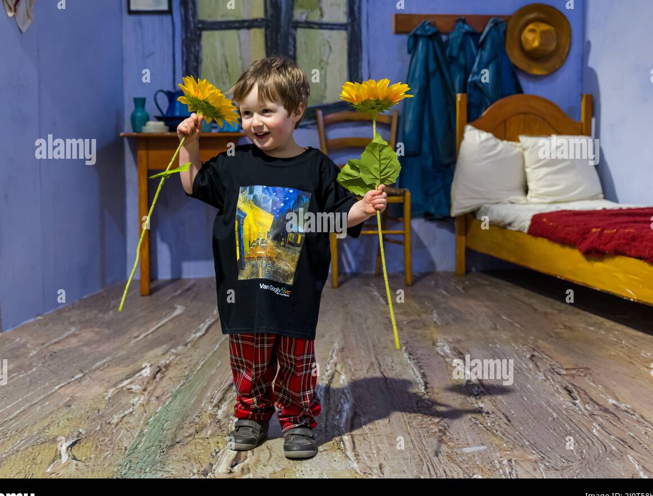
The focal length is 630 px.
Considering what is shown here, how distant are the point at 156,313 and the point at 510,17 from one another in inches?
101

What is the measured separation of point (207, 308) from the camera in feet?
8.99

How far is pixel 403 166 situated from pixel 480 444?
2438 millimetres

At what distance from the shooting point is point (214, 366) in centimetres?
188

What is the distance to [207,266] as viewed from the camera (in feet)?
11.8

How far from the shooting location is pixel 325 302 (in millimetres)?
2830

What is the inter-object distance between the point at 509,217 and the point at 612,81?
3.71 ft

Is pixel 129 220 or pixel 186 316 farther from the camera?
pixel 129 220

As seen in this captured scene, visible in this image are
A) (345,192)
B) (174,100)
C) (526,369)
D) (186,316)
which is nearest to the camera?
(345,192)

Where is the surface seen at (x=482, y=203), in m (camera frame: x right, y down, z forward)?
(0.82, -0.24, 3.35)

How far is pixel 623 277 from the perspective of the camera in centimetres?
216

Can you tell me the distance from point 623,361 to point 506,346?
347mm

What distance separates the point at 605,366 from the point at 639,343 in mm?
358

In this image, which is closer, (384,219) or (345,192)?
(345,192)

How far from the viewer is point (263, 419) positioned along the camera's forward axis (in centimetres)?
137

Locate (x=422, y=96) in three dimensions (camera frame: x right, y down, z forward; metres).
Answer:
(0.54, -0.85, 3.54)

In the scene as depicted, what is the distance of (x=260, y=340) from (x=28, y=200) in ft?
5.16

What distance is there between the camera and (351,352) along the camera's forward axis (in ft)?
6.64

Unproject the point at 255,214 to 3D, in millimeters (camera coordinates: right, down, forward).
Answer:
(-145, -68, 1278)

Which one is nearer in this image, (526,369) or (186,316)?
(526,369)

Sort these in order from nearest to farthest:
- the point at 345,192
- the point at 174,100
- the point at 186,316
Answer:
the point at 345,192
the point at 186,316
the point at 174,100
